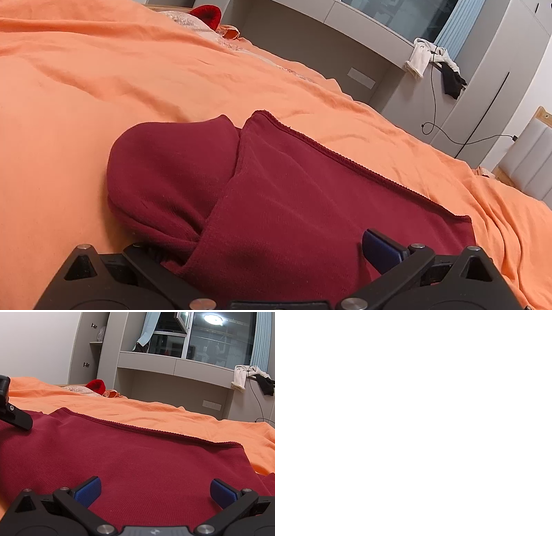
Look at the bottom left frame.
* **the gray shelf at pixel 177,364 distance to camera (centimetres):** 171
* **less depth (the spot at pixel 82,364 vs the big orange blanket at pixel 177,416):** big orange blanket at pixel 177,416
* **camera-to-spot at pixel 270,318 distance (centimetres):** 145
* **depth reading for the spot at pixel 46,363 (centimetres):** 163
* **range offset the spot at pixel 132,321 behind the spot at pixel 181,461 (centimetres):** 173
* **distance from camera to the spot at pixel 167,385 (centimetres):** 228
